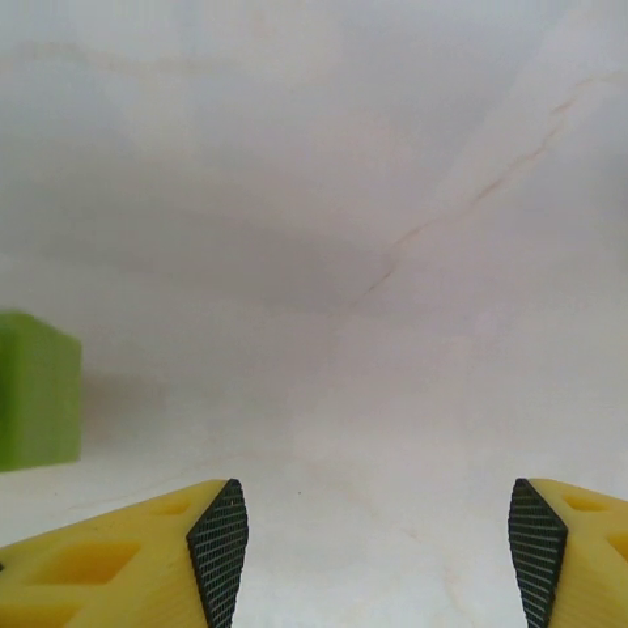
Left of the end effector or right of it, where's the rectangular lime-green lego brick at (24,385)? left
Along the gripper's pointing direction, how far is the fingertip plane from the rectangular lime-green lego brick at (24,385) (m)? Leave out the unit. 0.016
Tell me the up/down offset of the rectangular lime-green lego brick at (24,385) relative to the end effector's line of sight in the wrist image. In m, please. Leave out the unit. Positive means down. -0.015
